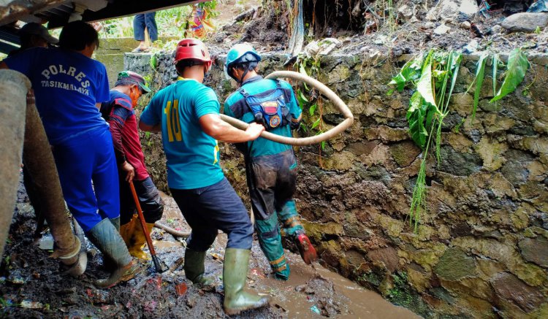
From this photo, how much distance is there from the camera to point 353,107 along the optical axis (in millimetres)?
3469

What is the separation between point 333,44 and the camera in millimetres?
3766

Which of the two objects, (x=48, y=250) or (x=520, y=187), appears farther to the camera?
(x=48, y=250)

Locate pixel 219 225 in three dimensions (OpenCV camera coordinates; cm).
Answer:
(-41, 50, 280)

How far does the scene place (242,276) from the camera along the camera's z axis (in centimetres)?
281

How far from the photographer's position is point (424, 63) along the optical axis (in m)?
2.95

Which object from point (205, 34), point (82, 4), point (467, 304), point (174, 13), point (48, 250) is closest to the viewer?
point (82, 4)

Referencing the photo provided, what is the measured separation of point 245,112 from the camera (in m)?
3.28

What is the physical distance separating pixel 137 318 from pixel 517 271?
2810 millimetres

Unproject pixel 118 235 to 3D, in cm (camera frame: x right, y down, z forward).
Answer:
(-120, 59, 289)

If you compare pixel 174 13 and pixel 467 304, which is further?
pixel 174 13

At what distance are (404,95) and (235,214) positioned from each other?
170cm

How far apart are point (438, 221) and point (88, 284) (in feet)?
9.51

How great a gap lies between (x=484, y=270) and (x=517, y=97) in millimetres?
1323

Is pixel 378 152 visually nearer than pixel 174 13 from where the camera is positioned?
Yes

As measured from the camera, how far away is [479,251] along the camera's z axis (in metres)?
2.90

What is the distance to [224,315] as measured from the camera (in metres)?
2.80

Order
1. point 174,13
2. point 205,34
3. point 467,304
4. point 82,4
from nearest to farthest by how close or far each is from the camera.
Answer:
point 82,4
point 467,304
point 205,34
point 174,13

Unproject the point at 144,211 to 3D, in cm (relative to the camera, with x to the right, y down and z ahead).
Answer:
(-122, 49, 353)

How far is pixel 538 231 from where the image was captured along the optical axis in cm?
263

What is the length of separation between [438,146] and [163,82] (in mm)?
4192

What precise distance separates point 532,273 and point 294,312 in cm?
178

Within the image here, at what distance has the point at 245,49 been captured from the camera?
11.0 ft
